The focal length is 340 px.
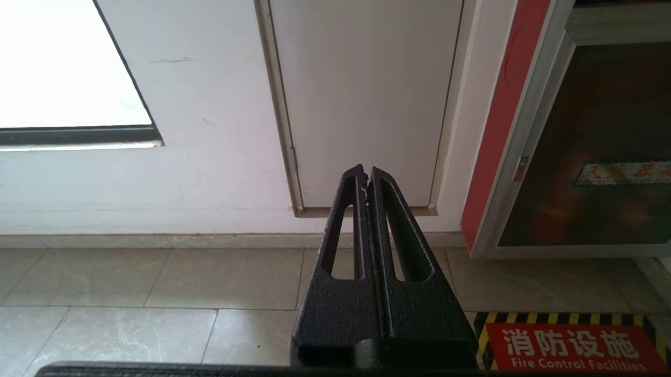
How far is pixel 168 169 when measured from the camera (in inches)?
49.03

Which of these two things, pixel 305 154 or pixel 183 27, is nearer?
pixel 183 27

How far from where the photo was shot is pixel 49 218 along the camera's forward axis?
146.7 centimetres

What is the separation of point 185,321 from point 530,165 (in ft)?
4.25

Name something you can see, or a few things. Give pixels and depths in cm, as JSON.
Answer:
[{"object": "red floor sign", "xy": [571, 348], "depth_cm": 110.3}]

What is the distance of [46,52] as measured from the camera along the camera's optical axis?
1061 mm

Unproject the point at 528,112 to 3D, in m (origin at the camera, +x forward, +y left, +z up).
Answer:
(0.831, -0.474, 0.188)

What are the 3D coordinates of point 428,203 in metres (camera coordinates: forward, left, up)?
(1.346, -0.365, -0.056)

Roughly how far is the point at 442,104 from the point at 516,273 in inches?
29.28

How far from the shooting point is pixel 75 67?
108.7cm

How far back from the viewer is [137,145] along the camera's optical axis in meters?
1.19

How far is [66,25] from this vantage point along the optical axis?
100.1 centimetres

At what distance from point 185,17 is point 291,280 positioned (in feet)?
3.21

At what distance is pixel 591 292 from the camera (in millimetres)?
1236

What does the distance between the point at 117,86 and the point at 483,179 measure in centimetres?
124.5

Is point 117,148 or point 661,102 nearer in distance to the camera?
point 661,102

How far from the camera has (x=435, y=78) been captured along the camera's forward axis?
101.2 cm

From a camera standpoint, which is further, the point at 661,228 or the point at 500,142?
the point at 661,228
